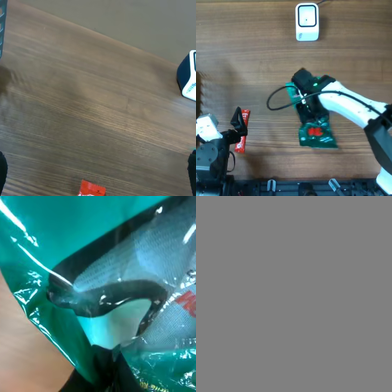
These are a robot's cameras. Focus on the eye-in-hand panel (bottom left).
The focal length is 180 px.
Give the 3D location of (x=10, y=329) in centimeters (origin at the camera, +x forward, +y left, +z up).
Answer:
(12.0, 5.9, -2.4)

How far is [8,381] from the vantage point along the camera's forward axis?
0.151 m

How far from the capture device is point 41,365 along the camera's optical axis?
0.131m

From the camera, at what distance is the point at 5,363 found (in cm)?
14.0

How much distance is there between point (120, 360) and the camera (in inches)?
3.02

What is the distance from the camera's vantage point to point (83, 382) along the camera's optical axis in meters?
0.061

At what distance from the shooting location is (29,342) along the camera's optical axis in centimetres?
12.2

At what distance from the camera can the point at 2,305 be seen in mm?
112

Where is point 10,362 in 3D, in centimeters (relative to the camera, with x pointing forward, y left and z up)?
(13.8, 6.7, -5.3)

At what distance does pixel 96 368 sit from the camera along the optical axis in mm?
70

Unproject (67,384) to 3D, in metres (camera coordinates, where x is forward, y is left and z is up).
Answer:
(0.060, 0.010, -0.031)

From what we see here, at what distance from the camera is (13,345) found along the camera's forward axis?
0.127 meters
